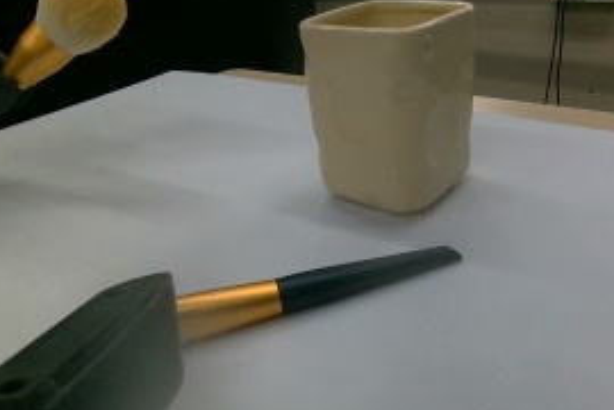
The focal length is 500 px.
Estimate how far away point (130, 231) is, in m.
0.319
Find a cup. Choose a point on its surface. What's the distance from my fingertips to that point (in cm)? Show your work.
Where the fingertips would meet: pixel (411, 285), depth ≈ 11.2 cm
Cup: pixel (387, 46), depth ≈ 24.3 cm
Forward = object depth - fingertip depth = 24.3 - 11.2 = 13.1 cm
Right of the fingertips ≈ -0.1 cm
Down from the fingertips ≈ -11.0 cm
Straight-line distance = sqrt(forward^2 + right^2 + down^2) = sqrt(13.1^2 + (-0.1)^2 + (-11.0)^2) = 17.1 cm
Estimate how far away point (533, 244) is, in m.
0.270
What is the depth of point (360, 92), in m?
0.265
